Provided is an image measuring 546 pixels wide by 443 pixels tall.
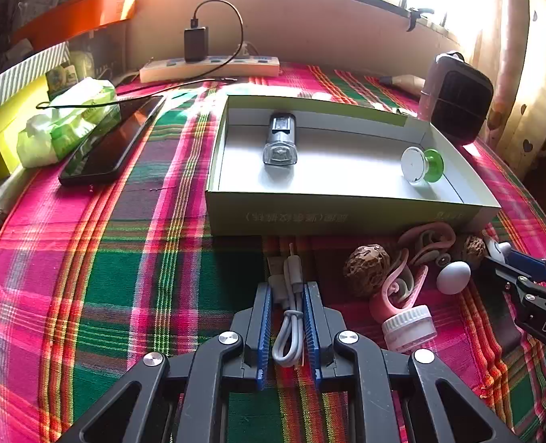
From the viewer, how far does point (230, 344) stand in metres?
0.073

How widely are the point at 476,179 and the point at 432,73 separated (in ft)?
0.592

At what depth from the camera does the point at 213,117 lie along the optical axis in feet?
0.825

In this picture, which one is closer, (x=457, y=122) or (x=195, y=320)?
(x=195, y=320)

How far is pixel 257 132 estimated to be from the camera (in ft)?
0.757

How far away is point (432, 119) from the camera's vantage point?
0.279 metres

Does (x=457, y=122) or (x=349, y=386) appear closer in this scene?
(x=349, y=386)

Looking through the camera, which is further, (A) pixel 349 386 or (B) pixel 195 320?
(B) pixel 195 320

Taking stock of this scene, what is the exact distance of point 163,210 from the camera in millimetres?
161

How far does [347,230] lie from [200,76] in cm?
36.7

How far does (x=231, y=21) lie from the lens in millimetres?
413

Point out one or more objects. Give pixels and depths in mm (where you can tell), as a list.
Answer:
- short grey looped charging cable (290, 315)
- shallow green-and-white cardboard box (351, 217): 143 mm

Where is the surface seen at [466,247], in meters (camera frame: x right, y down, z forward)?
(0.136, 0.017, 0.135)

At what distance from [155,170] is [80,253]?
9.2 centimetres

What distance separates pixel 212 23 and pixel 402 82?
0.444m

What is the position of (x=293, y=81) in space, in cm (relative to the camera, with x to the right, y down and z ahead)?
(3.1, -23.7, 37.1)

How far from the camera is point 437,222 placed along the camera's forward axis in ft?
0.503

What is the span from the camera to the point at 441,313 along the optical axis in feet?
0.406
